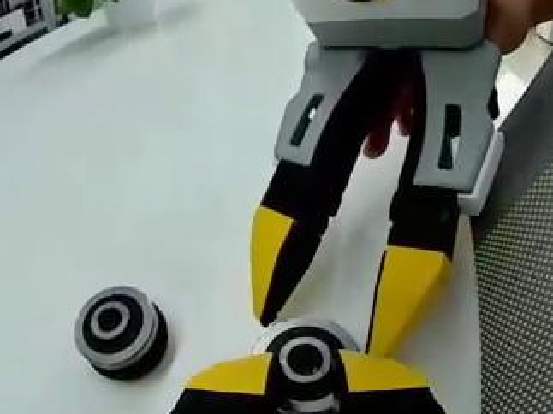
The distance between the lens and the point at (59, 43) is 75 cm.
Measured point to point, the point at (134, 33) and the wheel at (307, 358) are 73 cm apart.
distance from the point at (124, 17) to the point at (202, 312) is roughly 74 cm
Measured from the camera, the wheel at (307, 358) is 13 cm away.
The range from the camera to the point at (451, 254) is 11 cm.
